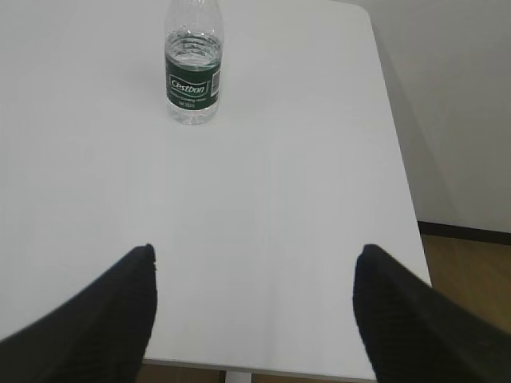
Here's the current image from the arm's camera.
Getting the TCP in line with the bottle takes 0.06 metres to the left and 0.01 metres up.
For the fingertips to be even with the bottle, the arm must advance 0.31 metres.
